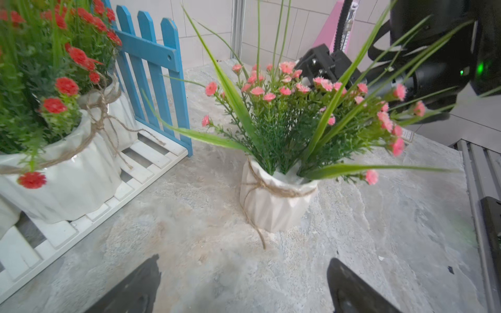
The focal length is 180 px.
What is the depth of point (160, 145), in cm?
26.7
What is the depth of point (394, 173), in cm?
30.7
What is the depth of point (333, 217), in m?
0.235
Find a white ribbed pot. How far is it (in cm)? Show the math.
Pixel: (275, 212)
Edge pixels: (240, 192), (310, 202)
Span in the image = √((310 - 240)² + (202 - 192)²) = 71 px
Real span ≈ 7.9 cm
Distance from the camera = focal length · real span / span in the image = 180 · 7.9 / 71 = 20.0 cm
